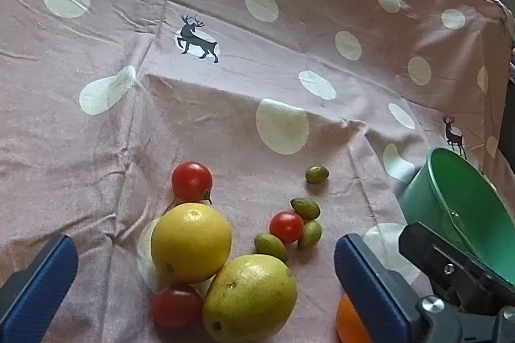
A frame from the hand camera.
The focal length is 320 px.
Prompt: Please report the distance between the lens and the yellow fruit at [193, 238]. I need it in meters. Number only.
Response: 0.184

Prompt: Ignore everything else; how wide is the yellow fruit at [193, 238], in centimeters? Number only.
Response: 5.0

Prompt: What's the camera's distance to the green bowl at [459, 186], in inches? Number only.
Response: 13.6

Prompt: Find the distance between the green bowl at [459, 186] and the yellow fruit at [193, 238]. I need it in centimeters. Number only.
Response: 38.8

